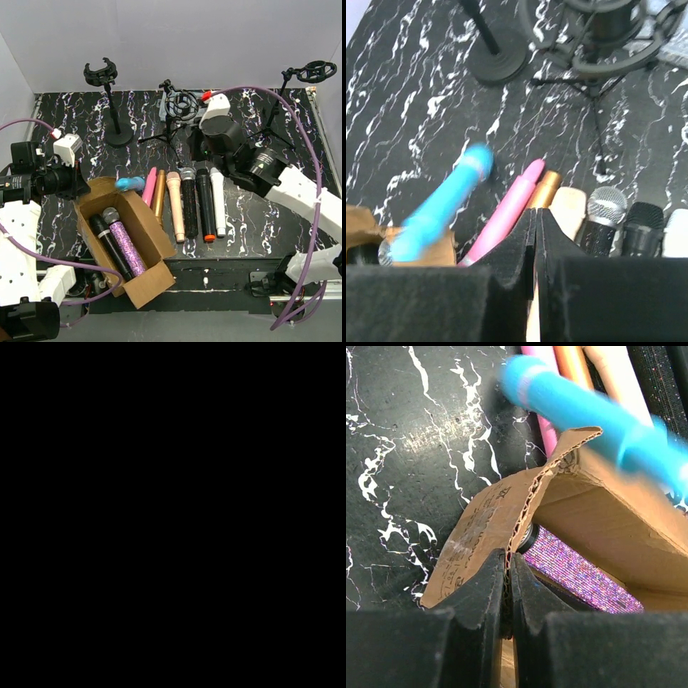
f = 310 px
What's the depth to the teal-blue microphone seen at (441,203)? Answer in inches. No need to be exact. Return JSON.
=> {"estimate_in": 14}
What's the distance from my viewpoint to point (357,44)? Answer in inches. No need to be exact. Return JSON.
=> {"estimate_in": 26}
Calculate the distance from point (579,138) to point (360,279). Answer in inches. No need to be exact. Return JSON.
=> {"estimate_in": 17}
Point (579,138) is how far from the camera? Answer in inches. No need to be exact. Return JSON.
=> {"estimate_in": 18}
Looking at this photo, what's the depth of point (674,138)? Answer in inches. No need to be exact. Return JSON.
=> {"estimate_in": 16}
